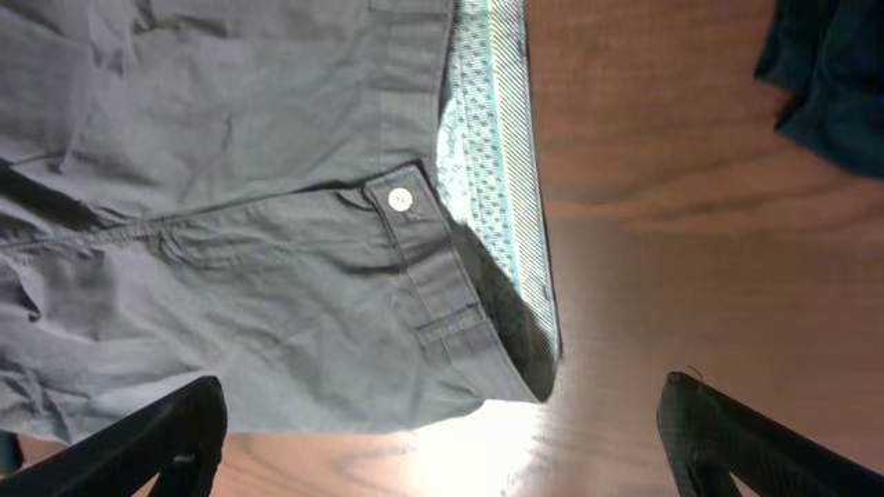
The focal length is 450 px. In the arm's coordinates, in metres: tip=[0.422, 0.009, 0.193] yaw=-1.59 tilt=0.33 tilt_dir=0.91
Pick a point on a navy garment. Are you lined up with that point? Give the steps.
Navy garment: pixel (821, 61)
Spot straight below the gripper: (524, 230)
Error right in the image ~ 0.134 m
Error up in the image ~ 0.093 m
Image right, in the arm's axes = (cos(yaw), sin(yaw)) = (cos(-1.59), sin(-1.59)) = (-0.019, -1.000)
Image up, in the arm's axes = (-sin(yaw), cos(yaw)) = (1.000, -0.019)
Move = error right * image right + error up * image up = 0.134 * (-0.019, -1.000) + 0.093 * (1.000, -0.019) = (0.090, -0.136) m
New position = tip + move = (0.422, 0.009) + (0.090, -0.136) = (0.512, -0.127) m
Distance to move = sqrt(0.090**2 + (-0.136)**2) = 0.163 m
Lined up (within 0.02 m)? 0.163 >= 0.02, so no
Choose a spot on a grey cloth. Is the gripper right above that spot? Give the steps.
Grey cloth: pixel (218, 250)
Spot straight below the gripper: (524, 230)
Error right in the image ~ -0.241 m
Error up in the image ~ -0.032 m
Image right, in the arm's axes = (cos(yaw), sin(yaw)) = (cos(-1.59), sin(-1.59)) = (-0.019, -1.000)
Image up, in the arm's axes = (-sin(yaw), cos(yaw)) = (1.000, -0.019)
Move = error right * image right + error up * image up = -0.241 * (-0.019, -1.000) + (-0.032) * (1.000, -0.019) = (-0.027, 0.242) m
New position = tip + move = (0.422, 0.009) + (-0.027, 0.242) = (0.395, 0.251) m
Distance to move = sqrt((-0.027)**2 + 0.242**2) = 0.244 m
Lined up (within 0.02 m)? 0.244 >= 0.02, so no
